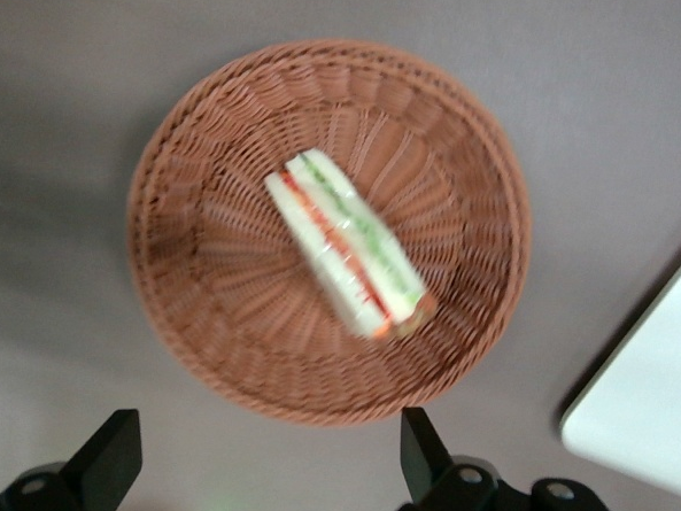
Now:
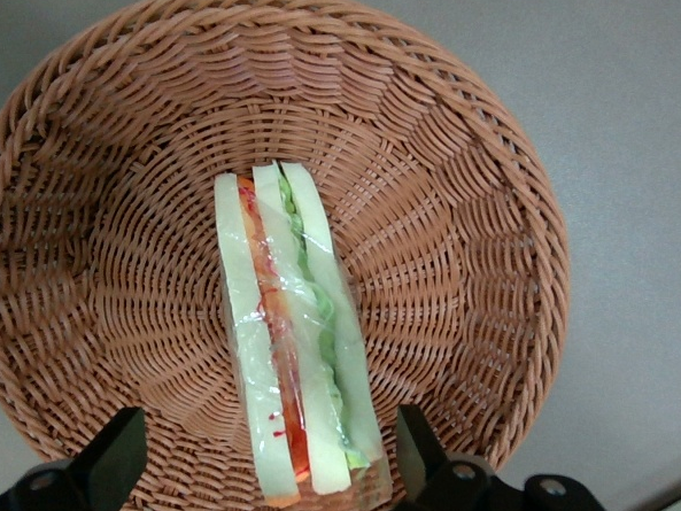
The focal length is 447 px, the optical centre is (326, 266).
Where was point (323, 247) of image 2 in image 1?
[349, 194]
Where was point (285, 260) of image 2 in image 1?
[329, 209]
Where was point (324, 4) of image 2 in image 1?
[293, 48]
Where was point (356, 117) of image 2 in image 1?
[339, 104]
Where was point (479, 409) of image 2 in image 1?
[492, 261]
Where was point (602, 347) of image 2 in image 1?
[569, 189]
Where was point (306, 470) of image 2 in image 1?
[388, 314]
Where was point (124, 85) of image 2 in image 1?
[191, 145]
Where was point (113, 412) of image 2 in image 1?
[256, 358]
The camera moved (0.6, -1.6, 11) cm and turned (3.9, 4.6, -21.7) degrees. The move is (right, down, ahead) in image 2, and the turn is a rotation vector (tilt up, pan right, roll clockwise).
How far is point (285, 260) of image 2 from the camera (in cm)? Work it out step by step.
In image 1: (329, 209)
Lens distortion: small
Corrected for the turn = (329, 209) rotated by (-3.9, -4.6, 21.7) degrees = (309, 237)
Shift in x = 309 − 285 = 24 px
Pixels from centre = 309 − 326 = -17 px
Depth = (focal length × move right − pixels from centre × move ahead) ÷ shift = (447 × 0.6 − (-17) × 11) ÷ 24 = (268.2 − (-187)) ÷ 24 = 455.2 ÷ 24 = 19.0 cm
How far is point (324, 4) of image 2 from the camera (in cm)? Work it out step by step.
In image 1: (293, 48)
Lens distortion: small
Corrected for the turn = (293, 48) rotated by (-3.9, -4.6, 21.7) degrees = (334, 80)
Shift in y = 80 − 4 = 76 px
Pixels from centre = 80 − 266 = -186 px
Depth = (focal length × move down − pixels from centre × move ahead) ÷ shift = (447 × (-1.6) − (-186) × 11) ÷ 76 = (-715.2 − (-2046)) ÷ 76 = 1330.8 ÷ 76 = 17.5 cm
